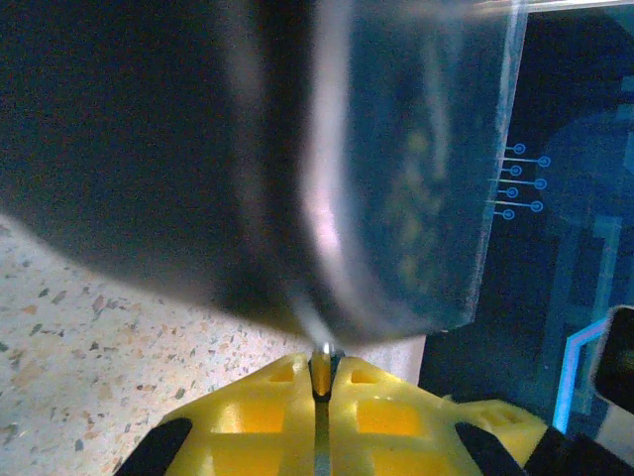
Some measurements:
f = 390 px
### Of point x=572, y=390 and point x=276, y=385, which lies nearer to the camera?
Point x=276, y=385, I think.

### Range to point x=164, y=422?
Somewhere near 63 mm.

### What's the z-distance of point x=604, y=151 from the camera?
Maybe 589 mm.

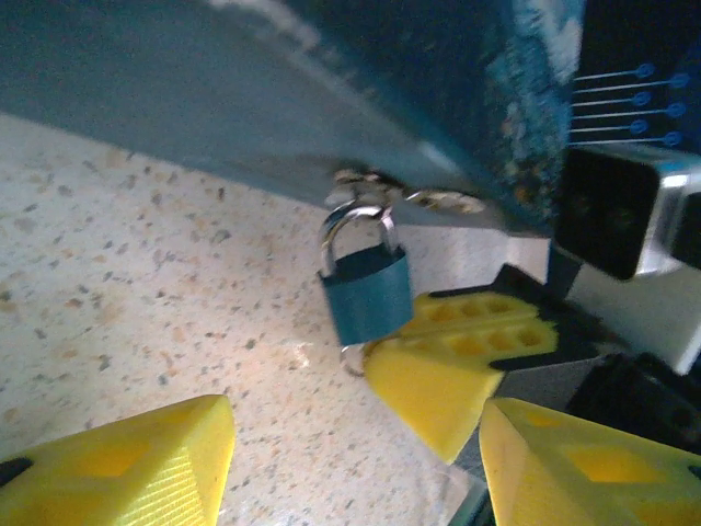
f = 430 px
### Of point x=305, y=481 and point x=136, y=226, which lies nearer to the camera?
Point x=136, y=226, I think.

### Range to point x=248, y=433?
Somewhere near 140 mm.

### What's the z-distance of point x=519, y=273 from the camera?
Maybe 192 mm.

